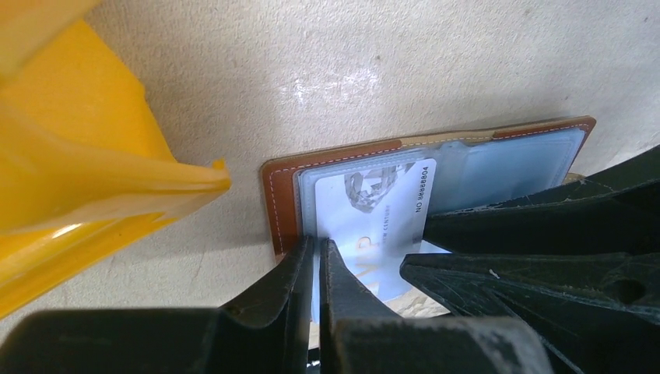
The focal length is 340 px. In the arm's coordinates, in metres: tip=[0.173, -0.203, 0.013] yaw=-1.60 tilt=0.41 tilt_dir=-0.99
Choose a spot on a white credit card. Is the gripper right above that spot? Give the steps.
White credit card: at (372, 200)
Going straight down, the gripper lands at: (311, 232)
Gap right in the image ≈ 0.025 m
Gap up in the image ≈ 0.019 m
Image right, in the arm's axes = (cos(yaw), sin(yaw)) = (cos(-1.60), sin(-1.60)) = (-0.029, -1.000)
Image up, in the arm's axes = (-sin(yaw), cos(yaw)) = (1.000, -0.029)
Move = gap right × image right + gap up × image up = 0.025 × (-0.029, -1.000) + 0.019 × (1.000, -0.029) = (0.018, -0.026) m
New position = tip + move = (0.173, -0.203) + (0.018, -0.026) = (0.191, -0.229) m
Length of the move = √(0.018² + (-0.026)²) = 0.032 m
Lined up (within 0.02 m)? 0.032 ≥ 0.02, so no
